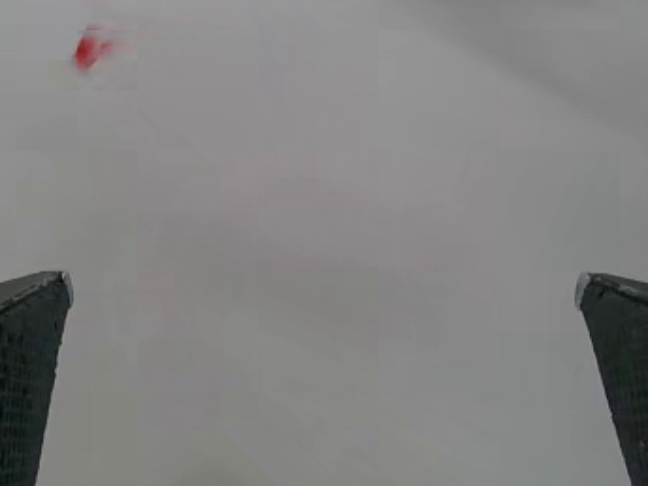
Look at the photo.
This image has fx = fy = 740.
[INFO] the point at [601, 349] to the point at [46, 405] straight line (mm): 71
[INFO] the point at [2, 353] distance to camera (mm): 74
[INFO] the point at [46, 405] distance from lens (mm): 89
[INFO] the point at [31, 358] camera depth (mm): 83
